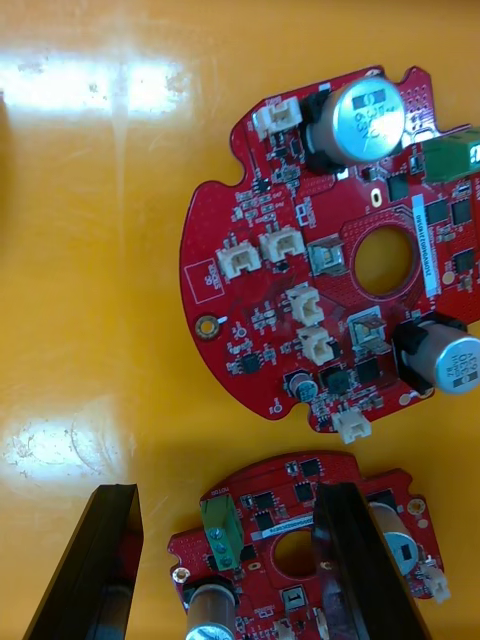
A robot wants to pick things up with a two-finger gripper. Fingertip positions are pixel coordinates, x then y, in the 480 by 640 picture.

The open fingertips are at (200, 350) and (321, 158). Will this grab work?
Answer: No

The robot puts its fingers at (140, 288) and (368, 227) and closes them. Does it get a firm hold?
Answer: Yes

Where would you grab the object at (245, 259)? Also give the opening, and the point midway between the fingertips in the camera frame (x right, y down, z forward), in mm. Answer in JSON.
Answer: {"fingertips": [[138, 285], [367, 220]], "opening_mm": 57, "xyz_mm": [6, -14, 93]}

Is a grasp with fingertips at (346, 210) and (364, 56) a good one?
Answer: Yes

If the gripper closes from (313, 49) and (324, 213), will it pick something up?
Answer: Yes

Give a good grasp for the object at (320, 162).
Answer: [[319, 203], [323, 58]]

